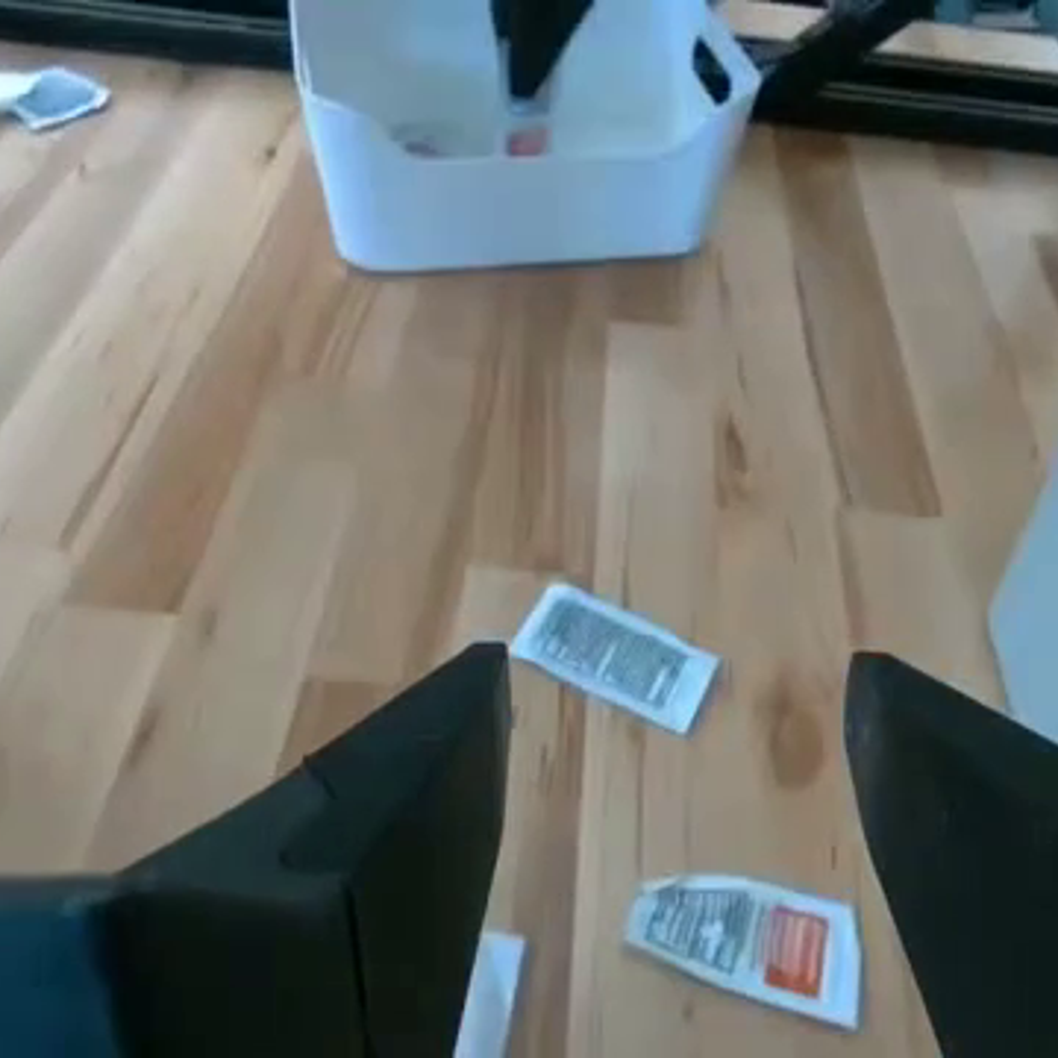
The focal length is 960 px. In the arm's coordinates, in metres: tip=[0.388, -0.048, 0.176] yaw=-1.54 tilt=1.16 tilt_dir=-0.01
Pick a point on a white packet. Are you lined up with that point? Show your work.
White packet: at (759, 938)
Going straight down, the gripper lands: below the picture
Offset right in the picture ~ 0.045 m
Offset up in the picture ~ 0.045 m
Picture right, in the arm's axes = (cos(yaw), sin(yaw)) = (cos(-1.54), sin(-1.54)) = (0.031, -1.000)
Picture up, in the arm's axes = (-sin(yaw), cos(yaw)) = (1.000, 0.031)
Move = offset right * picture right + offset up * picture up = 0.045 * (0.031, -1.000) + 0.045 * (1.000, 0.031) = (0.046, -0.044) m
Goal = tip + move = (0.388, -0.048) + (0.046, -0.044) = (0.434, -0.092) m
Length of the move = sqrt(0.046**2 + (-0.044)**2) = 0.064 m
Lined up (within 0.02 m)? 0.064 >= 0.02, so no
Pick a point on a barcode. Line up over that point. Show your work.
Barcode: at (700, 924)
Going straight down, the gripper lands: below the picture
Offset right in the picture ~ 0.029 m
Offset up in the picture ~ 0.048 m
Picture right, in the arm's axes = (cos(yaw), sin(yaw)) = (cos(-1.54), sin(-1.54)) = (0.031, -1.000)
Picture up, in the arm's axes = (-sin(yaw), cos(yaw)) = (1.000, 0.031)
Move = offset right * picture right + offset up * picture up = 0.029 * (0.031, -1.000) + 0.048 * (1.000, 0.031) = (0.049, -0.028) m
Goal = tip + move = (0.388, -0.048) + (0.049, -0.028) = (0.437, -0.076) m
Length of the move = sqrt(0.049**2 + (-0.028)**2) = 0.056 m
Already lined up (within 0.02 m)? 0.056 >= 0.02, so no
